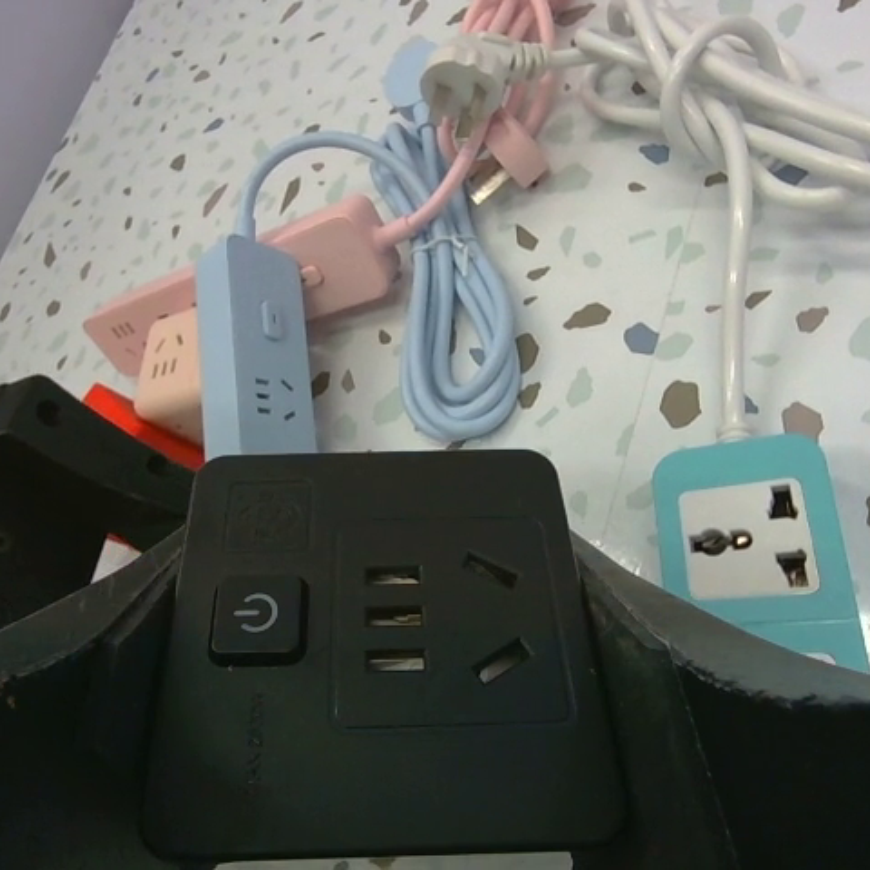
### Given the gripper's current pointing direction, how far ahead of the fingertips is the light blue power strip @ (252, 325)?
0.154 m

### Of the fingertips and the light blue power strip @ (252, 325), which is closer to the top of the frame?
the light blue power strip @ (252, 325)

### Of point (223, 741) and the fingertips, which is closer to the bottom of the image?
point (223, 741)

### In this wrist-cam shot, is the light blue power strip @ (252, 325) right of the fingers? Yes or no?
no

